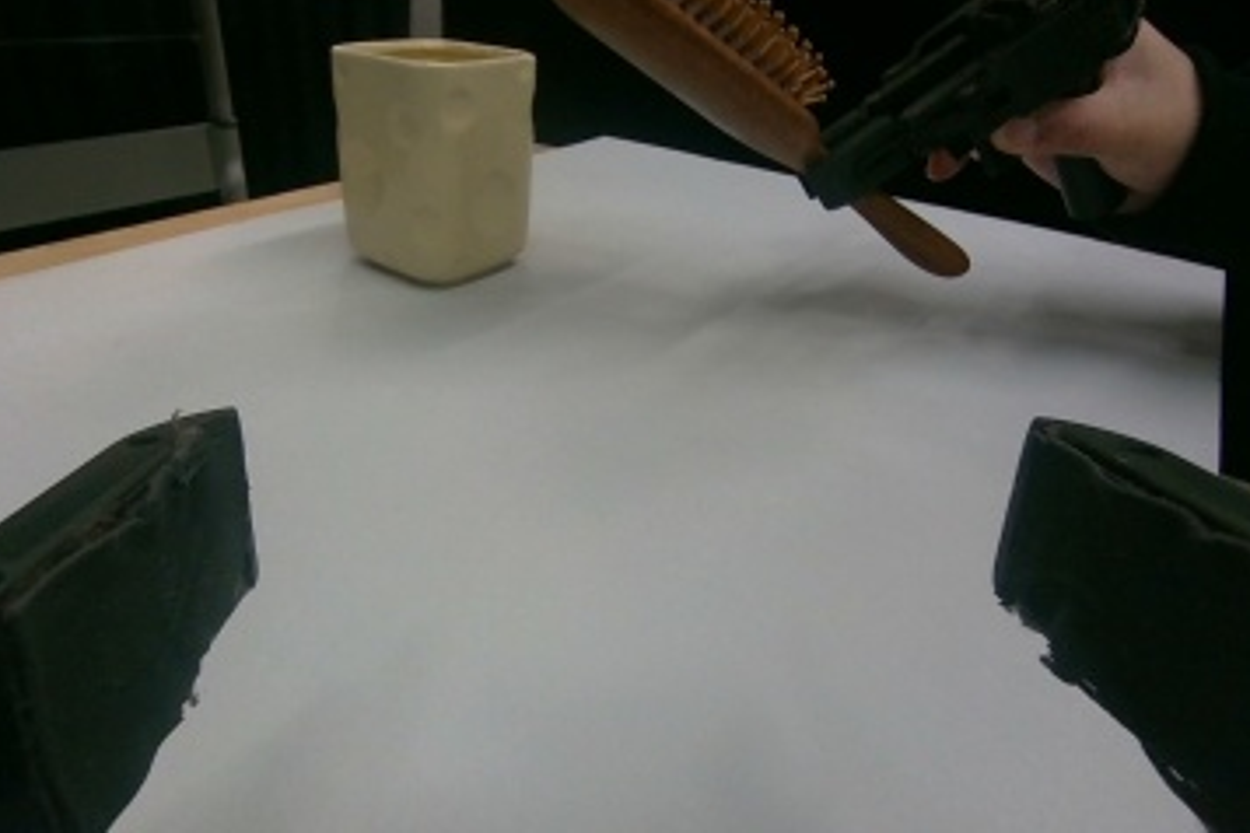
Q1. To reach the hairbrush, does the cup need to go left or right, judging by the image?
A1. Right.

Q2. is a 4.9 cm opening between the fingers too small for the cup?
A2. Yes.

